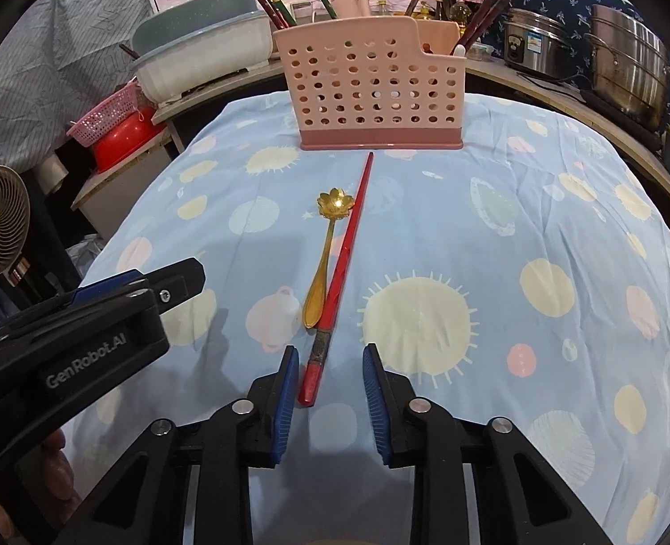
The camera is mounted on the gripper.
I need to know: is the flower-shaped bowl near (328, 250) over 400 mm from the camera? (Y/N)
N

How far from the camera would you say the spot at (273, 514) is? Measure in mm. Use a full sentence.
In this image, the depth of the spot at (273, 514) is roughly 86 mm.

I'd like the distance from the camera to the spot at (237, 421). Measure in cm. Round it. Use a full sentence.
The spot at (237, 421) has a depth from the camera of 7 cm.

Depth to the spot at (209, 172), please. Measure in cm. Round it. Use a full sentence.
Measured from the camera, the spot at (209, 172) is 30 cm away.

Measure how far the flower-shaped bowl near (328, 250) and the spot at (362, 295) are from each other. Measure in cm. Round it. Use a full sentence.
The flower-shaped bowl near (328, 250) and the spot at (362, 295) sit about 5 cm from each other.

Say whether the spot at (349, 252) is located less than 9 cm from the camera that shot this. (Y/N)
N

